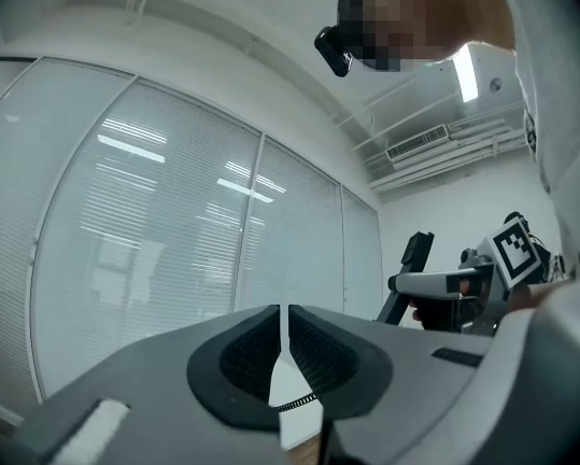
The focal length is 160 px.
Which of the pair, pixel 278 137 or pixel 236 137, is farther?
pixel 278 137

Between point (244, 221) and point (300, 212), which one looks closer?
point (244, 221)

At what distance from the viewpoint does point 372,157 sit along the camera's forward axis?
2.360 metres

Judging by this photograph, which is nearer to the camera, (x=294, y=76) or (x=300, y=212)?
(x=300, y=212)

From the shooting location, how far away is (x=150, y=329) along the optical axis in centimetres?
54.7

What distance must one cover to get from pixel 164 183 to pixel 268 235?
27.65 inches

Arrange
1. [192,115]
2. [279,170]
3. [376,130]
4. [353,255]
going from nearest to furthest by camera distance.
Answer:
1. [192,115]
2. [279,170]
3. [353,255]
4. [376,130]

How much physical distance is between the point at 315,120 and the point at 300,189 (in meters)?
1.137

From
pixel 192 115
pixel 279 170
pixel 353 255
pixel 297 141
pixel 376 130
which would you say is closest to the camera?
pixel 192 115

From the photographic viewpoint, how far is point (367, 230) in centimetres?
201.5

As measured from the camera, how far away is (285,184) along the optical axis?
1.267 m

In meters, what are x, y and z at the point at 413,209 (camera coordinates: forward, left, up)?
(2.126, -1.864, 0.335)

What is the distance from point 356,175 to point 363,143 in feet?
1.543

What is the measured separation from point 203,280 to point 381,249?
2.324 m

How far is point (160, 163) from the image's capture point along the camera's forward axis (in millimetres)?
699

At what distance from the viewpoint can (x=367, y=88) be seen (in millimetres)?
1491

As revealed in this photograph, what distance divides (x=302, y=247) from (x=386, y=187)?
6.300 feet

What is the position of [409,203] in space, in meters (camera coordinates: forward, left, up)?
(2.193, -1.843, 0.426)

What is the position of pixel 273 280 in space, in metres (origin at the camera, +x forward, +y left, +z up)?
(1.034, 0.103, -0.314)

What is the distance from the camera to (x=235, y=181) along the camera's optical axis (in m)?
0.990

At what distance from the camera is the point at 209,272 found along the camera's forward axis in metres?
0.802

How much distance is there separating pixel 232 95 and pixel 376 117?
190.6 centimetres

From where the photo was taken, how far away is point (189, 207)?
78.9cm
